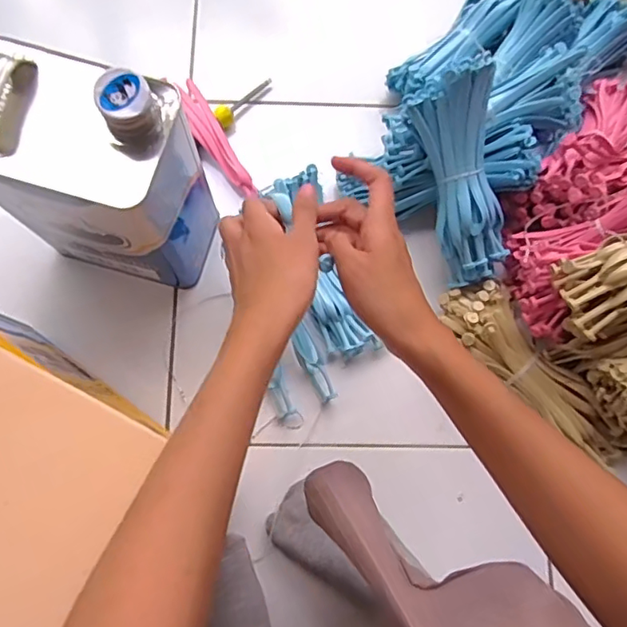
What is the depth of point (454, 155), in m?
0.55
